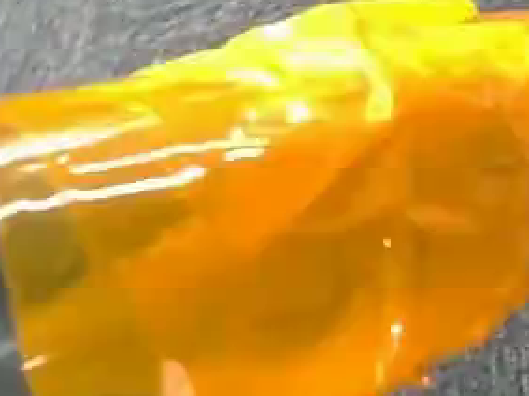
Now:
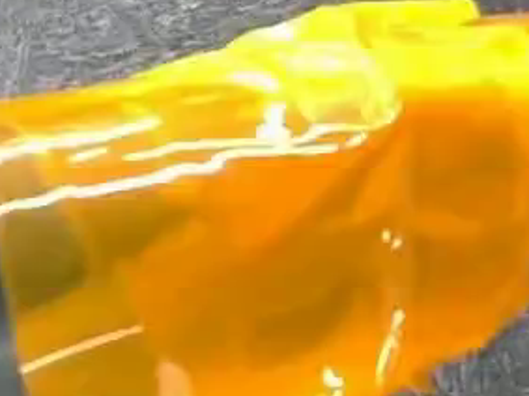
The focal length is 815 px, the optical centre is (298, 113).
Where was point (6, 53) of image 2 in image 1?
[75, 13]
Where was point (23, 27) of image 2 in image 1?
out of view
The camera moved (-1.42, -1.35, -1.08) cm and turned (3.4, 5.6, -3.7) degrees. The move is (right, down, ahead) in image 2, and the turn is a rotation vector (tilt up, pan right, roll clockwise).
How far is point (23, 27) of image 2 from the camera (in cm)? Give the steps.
Match in image 1: out of view, so can't triangulate
Estimated depth ~ 105.3 cm
